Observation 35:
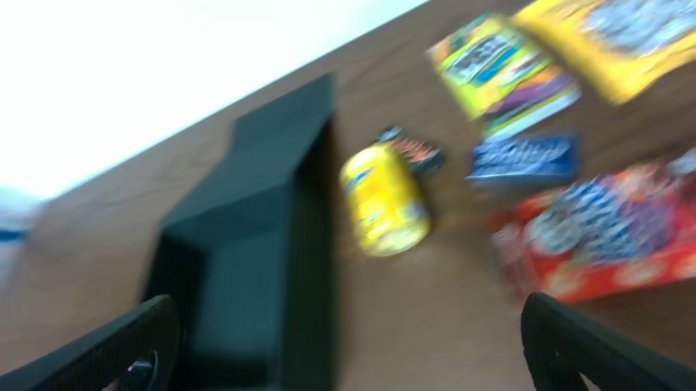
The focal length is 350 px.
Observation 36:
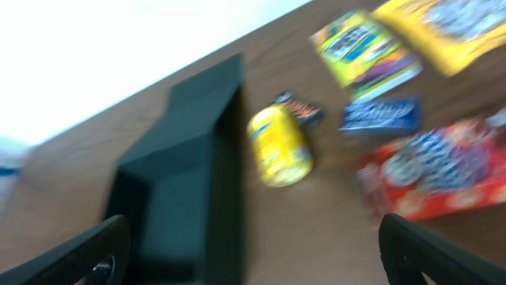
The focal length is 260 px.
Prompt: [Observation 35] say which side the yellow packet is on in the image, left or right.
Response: right

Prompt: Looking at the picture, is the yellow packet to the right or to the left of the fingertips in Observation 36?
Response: right

